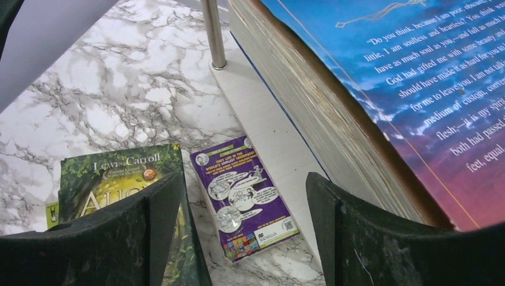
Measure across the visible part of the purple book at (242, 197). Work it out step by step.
Actual span ≈ 19.1 cm
Edge pixels: (219, 144), (264, 248)
Span in pixels = √((264 - 219)² + (248 - 144)²) = 113 px
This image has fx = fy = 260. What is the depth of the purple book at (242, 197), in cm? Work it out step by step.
Distance from the camera = focal length × actual span / span in pixels = 260 × 19.1 / 113 = 43.9 cm
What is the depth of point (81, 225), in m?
0.07
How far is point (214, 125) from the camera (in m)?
0.52
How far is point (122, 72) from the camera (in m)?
0.57
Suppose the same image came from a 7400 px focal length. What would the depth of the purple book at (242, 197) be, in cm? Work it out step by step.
Distance from the camera = focal length × actual span / span in pixels = 7400 × 19.1 / 113 = 1250.8 cm
